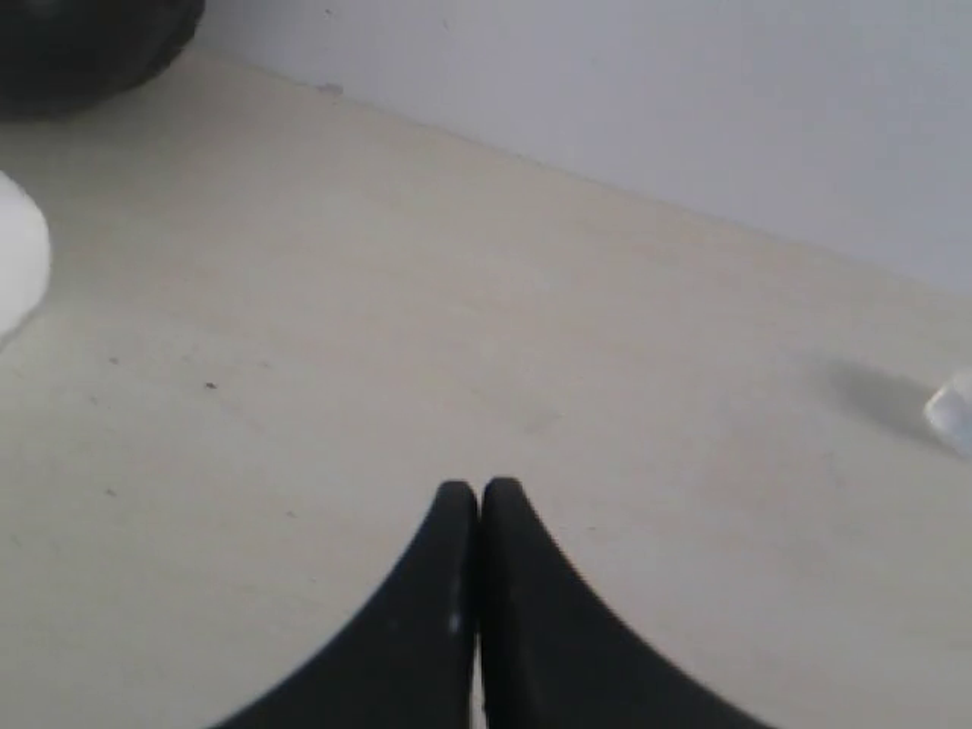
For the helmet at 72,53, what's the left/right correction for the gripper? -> Left by 23 centimetres
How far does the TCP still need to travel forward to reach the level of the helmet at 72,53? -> ~35 centimetres
